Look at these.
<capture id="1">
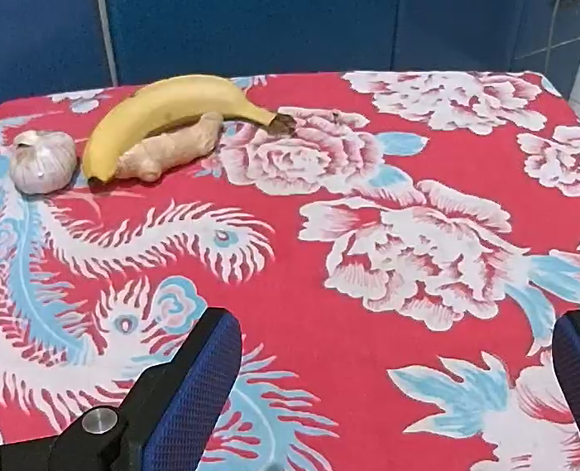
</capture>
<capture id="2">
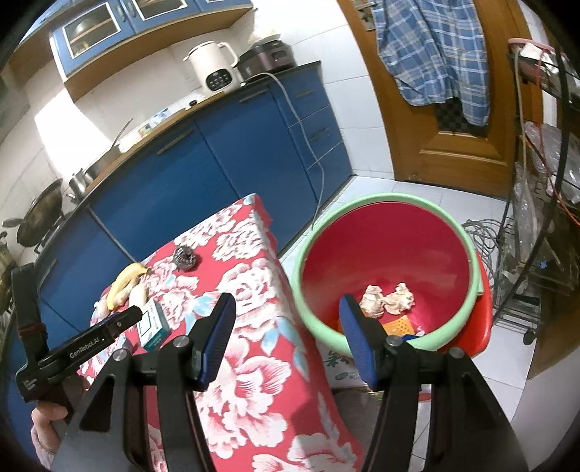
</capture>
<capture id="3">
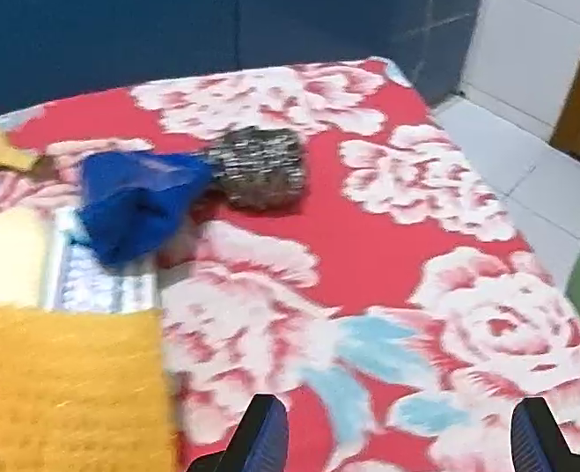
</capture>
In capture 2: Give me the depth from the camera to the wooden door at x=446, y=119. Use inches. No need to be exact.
That's 28 inches.

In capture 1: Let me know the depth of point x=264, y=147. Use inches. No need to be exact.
Close to 15 inches.

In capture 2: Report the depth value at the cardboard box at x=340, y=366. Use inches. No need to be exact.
It's 15 inches away.

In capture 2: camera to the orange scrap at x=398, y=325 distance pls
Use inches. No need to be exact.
Looks like 15 inches.

